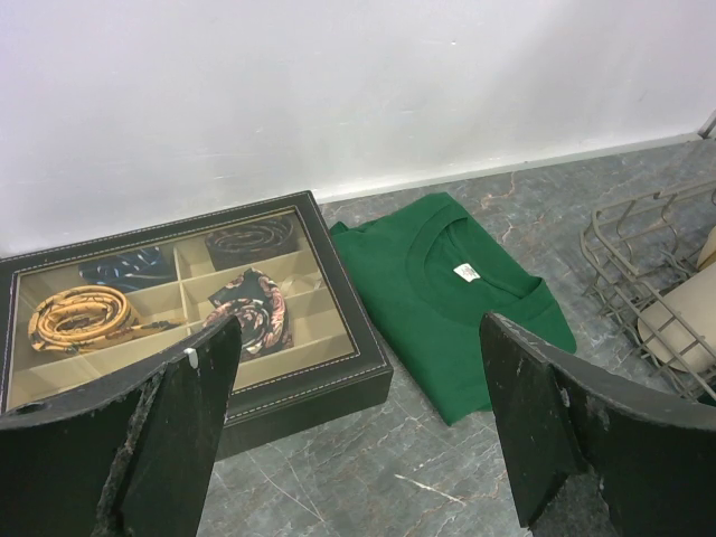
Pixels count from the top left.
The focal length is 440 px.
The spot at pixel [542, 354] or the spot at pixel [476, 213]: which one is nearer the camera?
I'd say the spot at pixel [542, 354].
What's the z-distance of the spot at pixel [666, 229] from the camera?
Estimated at 63 cm.
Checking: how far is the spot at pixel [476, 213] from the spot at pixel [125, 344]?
approx 47 cm
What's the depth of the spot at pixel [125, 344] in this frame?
The depth is 41 cm.
